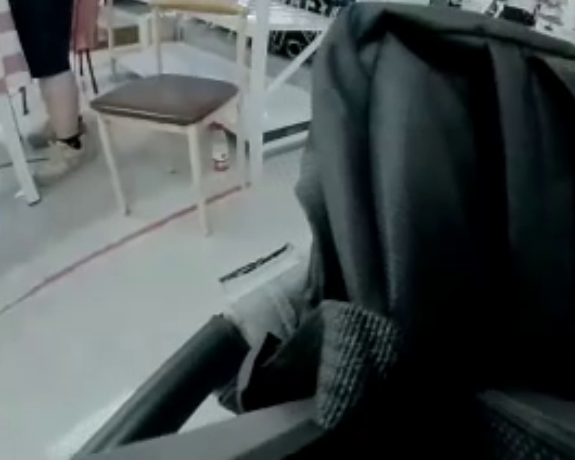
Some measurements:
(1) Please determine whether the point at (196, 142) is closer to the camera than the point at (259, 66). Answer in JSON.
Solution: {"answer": true}
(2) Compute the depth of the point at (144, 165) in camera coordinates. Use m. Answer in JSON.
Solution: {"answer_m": 1.59}
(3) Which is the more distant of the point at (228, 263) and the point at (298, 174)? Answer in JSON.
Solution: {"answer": "point at (298, 174)"}
